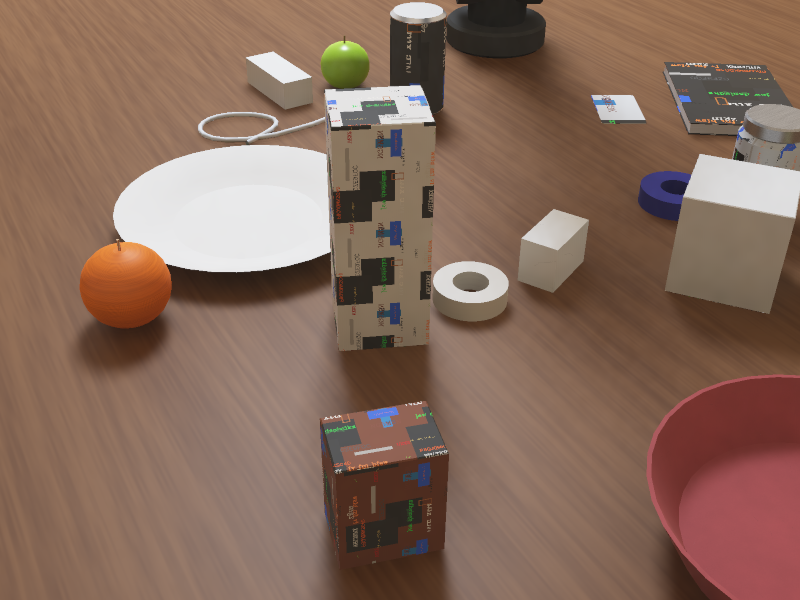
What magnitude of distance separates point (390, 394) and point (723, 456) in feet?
0.810

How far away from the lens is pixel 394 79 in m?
1.150

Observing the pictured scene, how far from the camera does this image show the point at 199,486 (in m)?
0.663

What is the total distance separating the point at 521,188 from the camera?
3.352ft

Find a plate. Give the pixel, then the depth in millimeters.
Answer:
(231, 209), 972 millimeters

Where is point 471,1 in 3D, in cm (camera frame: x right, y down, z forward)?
(9.8, -40.8, 132.1)

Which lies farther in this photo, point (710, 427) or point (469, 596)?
point (710, 427)

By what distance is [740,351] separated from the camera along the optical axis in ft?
2.598

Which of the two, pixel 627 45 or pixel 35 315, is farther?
pixel 627 45

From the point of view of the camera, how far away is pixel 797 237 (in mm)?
943

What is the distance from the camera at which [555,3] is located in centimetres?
153.4

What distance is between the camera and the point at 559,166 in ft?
3.493

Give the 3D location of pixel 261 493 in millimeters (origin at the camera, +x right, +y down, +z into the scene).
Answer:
(-94, 132, 658)

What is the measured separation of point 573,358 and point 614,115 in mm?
494

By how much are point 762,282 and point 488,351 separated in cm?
24.5

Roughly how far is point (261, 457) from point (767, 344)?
42.5 centimetres

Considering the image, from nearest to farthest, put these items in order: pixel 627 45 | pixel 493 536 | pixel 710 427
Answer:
pixel 493 536 → pixel 710 427 → pixel 627 45

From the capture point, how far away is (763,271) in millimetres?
816
